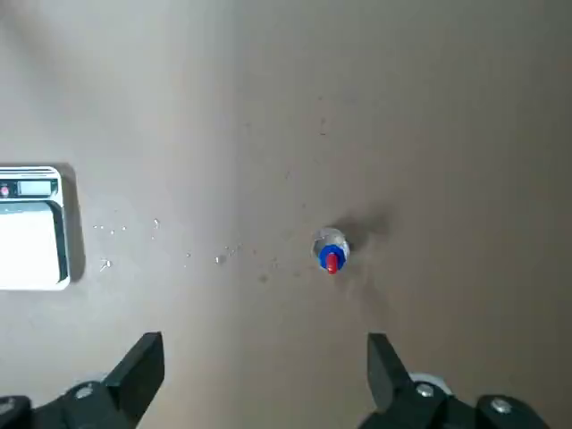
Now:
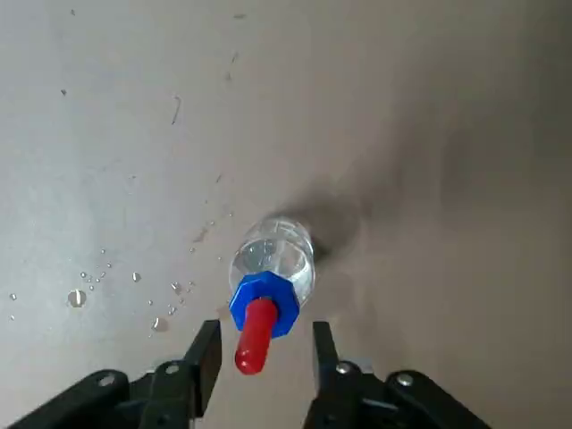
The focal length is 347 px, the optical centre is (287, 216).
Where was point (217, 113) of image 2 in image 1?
[307, 176]
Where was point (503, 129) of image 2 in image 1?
[441, 195]
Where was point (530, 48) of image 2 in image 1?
[453, 161]
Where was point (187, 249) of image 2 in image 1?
[282, 239]
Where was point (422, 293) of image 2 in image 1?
[398, 273]
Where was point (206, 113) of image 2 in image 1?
[302, 175]
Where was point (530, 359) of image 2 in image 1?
[452, 315]
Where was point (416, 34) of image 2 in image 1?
[402, 150]
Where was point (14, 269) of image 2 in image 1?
[193, 241]
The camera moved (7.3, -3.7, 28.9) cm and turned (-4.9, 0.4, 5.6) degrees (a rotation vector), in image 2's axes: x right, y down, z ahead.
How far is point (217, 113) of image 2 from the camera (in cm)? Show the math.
Match in image 1: (307, 176)
Lens distortion: small
With the camera's turn undone = (307, 176) rotated by (4.9, -0.4, -5.6) degrees = (299, 144)
Shift in x = 299 - 217 = 82 px
Pixels from centre = 299 - 287 = 12 px
Depth = (focal length * move right - pixels from centre * move ahead) / shift = (347 * 7.3 - 12 * 28.9) / 82 = (2533.1 - 346.8) / 82 = 2186.3 / 82 = 26.7 cm
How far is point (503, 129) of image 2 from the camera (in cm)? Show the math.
Match in image 1: (441, 195)
Lens distortion: small
With the camera's turn undone = (441, 195) rotated by (4.9, -0.4, -5.6) degrees = (435, 150)
Shift in x = 435 - 503 = -68 px
Pixels from centre = 435 - 287 = 148 px
Depth = (focal length * move right - pixels from centre * move ahead) / shift = (347 * 7.3 - 148 * 28.9) / (-68) = (2533.1 - 4277.2) / (-68) = -1744.1 / (-68) = 25.6 cm
